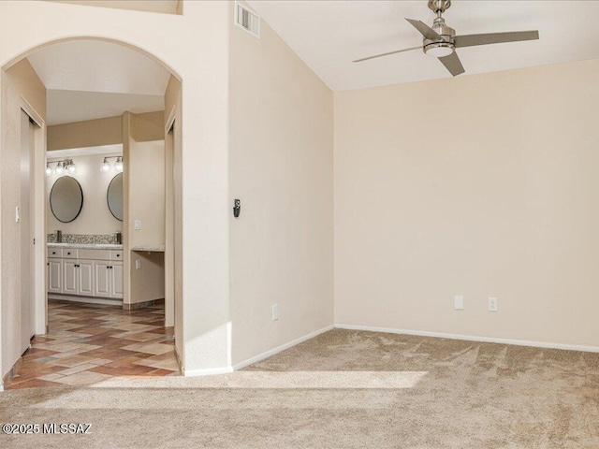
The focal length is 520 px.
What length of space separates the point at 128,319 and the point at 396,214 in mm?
3352

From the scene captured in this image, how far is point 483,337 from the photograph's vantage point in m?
4.77

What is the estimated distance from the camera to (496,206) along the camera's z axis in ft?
15.5

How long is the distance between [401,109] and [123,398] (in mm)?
3642

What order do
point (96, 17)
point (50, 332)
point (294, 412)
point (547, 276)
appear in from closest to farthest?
point (294, 412)
point (96, 17)
point (547, 276)
point (50, 332)

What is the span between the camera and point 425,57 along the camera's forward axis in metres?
4.58

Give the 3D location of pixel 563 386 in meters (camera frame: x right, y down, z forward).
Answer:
(1.75, 1.07, 3.40)

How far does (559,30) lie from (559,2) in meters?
0.37

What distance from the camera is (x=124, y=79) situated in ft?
16.0

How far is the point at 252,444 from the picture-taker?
8.25 ft

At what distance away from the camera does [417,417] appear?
2.86m

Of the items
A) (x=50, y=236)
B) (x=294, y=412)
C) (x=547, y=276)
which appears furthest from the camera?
(x=50, y=236)

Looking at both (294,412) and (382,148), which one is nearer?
(294,412)

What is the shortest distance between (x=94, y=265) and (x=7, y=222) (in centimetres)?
380

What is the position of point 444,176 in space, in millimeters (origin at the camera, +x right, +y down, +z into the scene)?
(1393, -464, 4961)

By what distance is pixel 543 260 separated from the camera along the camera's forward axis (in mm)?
4555

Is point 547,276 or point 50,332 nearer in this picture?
point 547,276

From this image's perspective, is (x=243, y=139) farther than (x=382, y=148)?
No

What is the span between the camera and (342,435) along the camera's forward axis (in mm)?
2615

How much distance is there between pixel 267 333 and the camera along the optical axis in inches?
167

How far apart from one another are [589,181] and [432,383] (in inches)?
91.3

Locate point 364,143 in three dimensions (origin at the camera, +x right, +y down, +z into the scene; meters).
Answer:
(0.67, -0.84, 5.32)

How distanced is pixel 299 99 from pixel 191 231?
1.83 meters
